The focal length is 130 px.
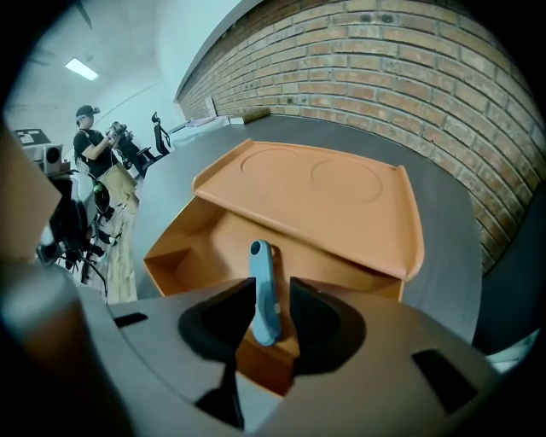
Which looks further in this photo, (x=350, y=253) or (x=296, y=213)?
(x=296, y=213)

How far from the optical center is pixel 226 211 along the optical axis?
20.1 cm

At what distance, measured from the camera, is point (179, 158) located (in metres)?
0.485

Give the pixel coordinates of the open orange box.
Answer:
(333,201)

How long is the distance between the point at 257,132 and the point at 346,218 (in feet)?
1.760

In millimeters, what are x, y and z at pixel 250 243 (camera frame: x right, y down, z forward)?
(-30, 36, 165)

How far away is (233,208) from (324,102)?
0.621m

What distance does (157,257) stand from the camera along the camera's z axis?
5.00 inches

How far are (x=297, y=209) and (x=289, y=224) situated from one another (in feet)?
0.053

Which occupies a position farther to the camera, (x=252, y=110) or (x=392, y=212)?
(x=252, y=110)

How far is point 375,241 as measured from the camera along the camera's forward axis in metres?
0.079

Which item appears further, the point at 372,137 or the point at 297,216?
the point at 372,137

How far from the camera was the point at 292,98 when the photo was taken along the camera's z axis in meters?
0.515

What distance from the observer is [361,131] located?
37.9 cm

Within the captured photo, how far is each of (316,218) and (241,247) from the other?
10.6 centimetres

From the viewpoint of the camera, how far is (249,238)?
0.169m

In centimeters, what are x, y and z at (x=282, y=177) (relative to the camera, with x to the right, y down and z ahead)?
(1.1, -4.4, 13.9)

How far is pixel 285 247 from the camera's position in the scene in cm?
15.3
